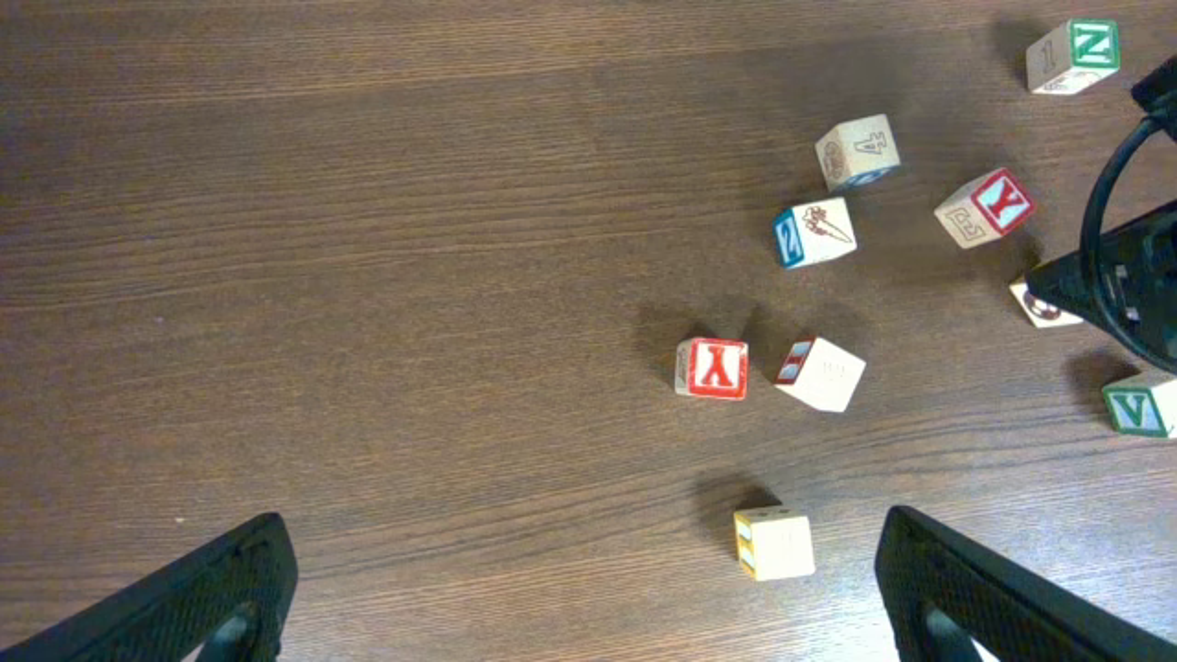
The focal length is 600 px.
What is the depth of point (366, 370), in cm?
32.9
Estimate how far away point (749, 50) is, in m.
0.364
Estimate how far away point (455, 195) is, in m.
0.342
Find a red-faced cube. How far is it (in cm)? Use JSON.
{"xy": [712, 359], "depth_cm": 31.2}
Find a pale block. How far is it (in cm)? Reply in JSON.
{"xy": [775, 541], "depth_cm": 30.5}
